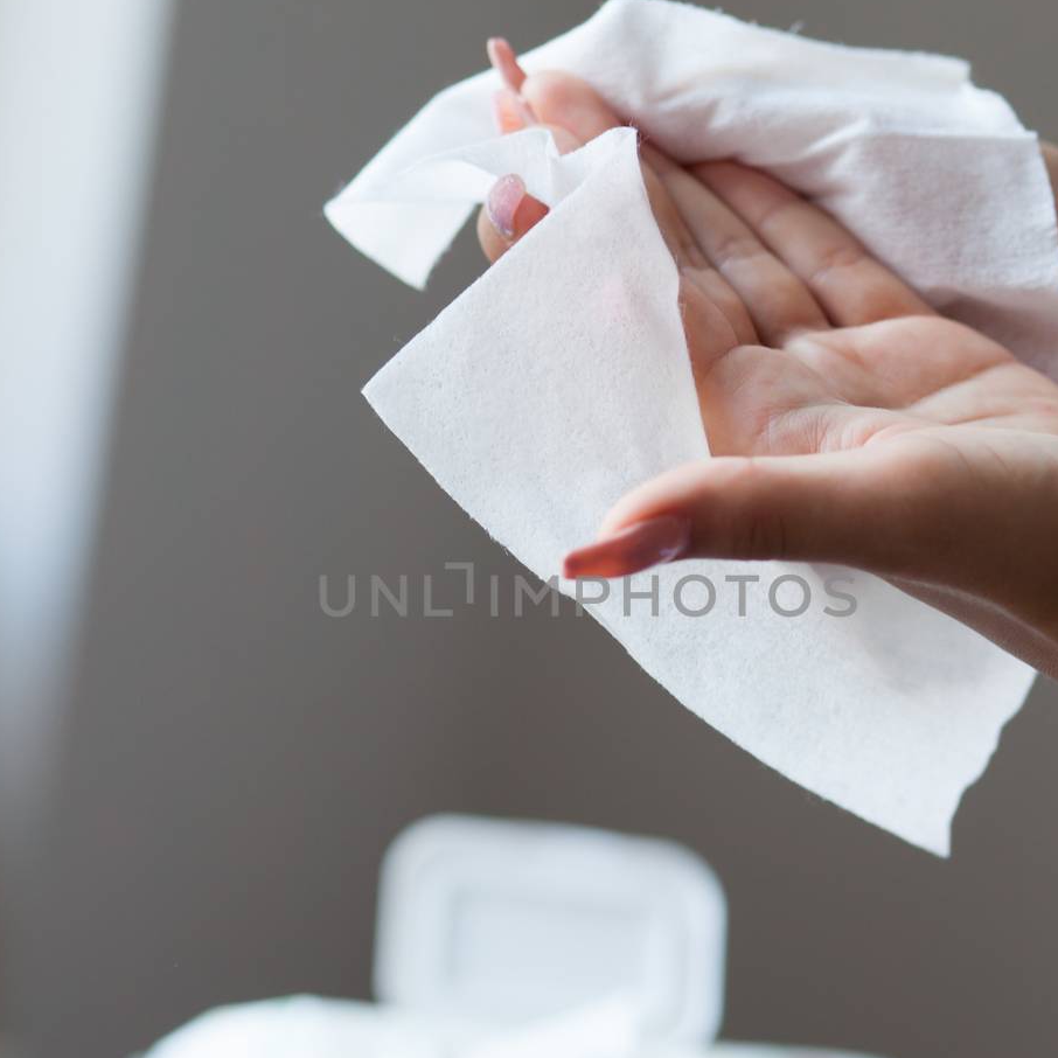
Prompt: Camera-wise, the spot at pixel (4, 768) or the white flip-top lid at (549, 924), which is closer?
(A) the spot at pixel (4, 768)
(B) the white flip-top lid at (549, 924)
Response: (B)

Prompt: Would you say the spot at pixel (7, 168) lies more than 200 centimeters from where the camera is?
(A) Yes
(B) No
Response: (B)

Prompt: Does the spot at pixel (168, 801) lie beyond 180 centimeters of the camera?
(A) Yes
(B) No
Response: (B)

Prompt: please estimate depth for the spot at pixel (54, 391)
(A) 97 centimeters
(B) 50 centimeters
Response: (A)

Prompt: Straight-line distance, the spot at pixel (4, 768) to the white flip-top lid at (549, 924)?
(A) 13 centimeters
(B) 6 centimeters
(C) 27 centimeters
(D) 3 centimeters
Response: (C)

